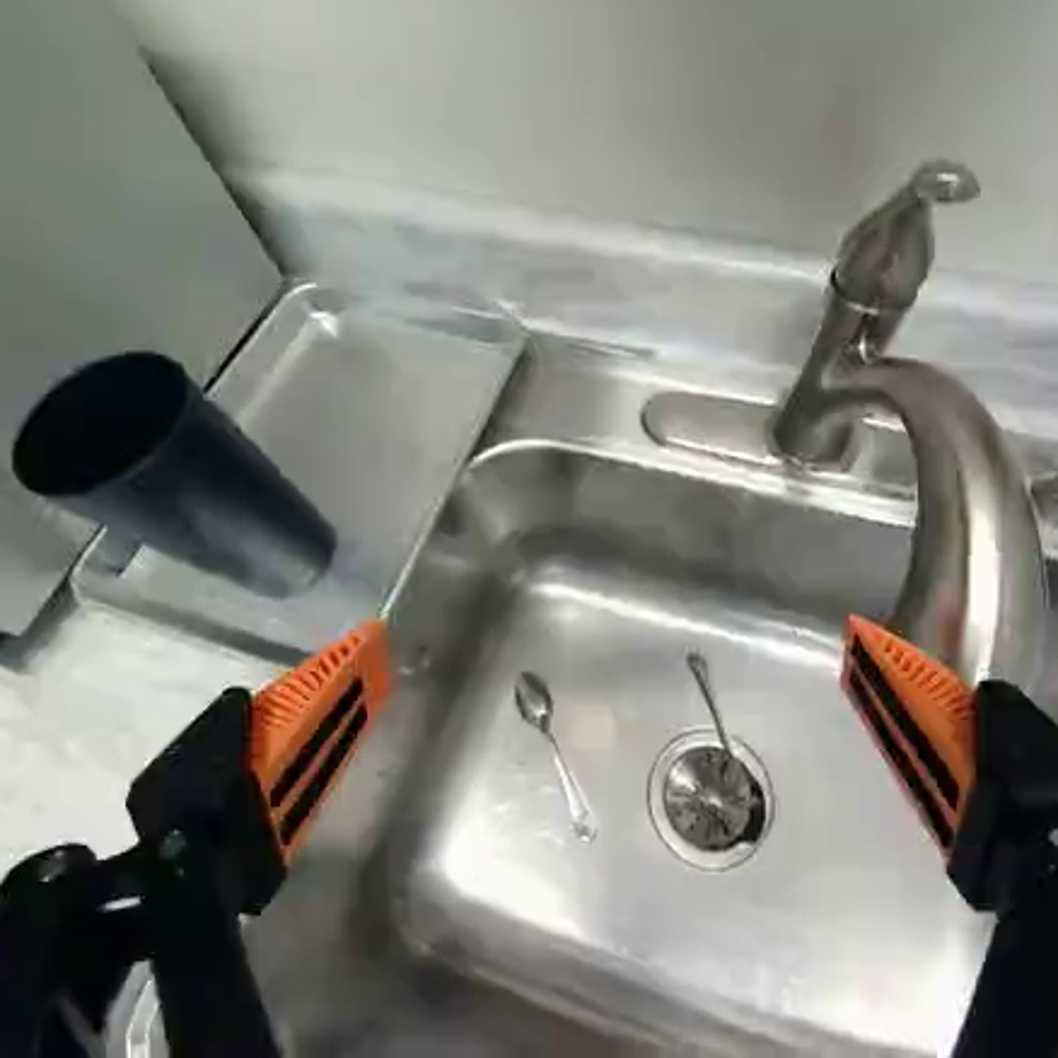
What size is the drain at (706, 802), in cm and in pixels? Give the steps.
Actual size: about 11.2 cm
Endpoints: (667, 842), (756, 753)
Size in the image = sqrt((756 - 667)^2 + (842 - 753)^2) = 126 px
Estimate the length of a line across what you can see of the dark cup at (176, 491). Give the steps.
Actual size: about 8.2 cm
Endpoints: (151, 545), (215, 410)
Size in the image = sqrt((215 - 151)^2 + (545 - 410)^2) = 149 px
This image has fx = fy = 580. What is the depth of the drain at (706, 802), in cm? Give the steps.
Depth = focal length * actual size / size in the image = 580 * 11.2 / 126 = 51.6 cm
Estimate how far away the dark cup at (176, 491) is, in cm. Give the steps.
Depth = focal length * actual size / size in the image = 580 * 8.2 / 149 = 31.9 cm
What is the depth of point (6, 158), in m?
0.309
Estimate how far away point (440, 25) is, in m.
0.365
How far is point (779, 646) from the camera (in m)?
0.578
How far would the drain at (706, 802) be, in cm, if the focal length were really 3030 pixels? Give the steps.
Depth = focal length * actual size / size in the image = 3030 * 11.2 / 126 = 269.3 cm
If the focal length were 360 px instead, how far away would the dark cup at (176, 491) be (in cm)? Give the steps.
Depth = focal length * actual size / size in the image = 360 * 8.2 / 149 = 19.8 cm
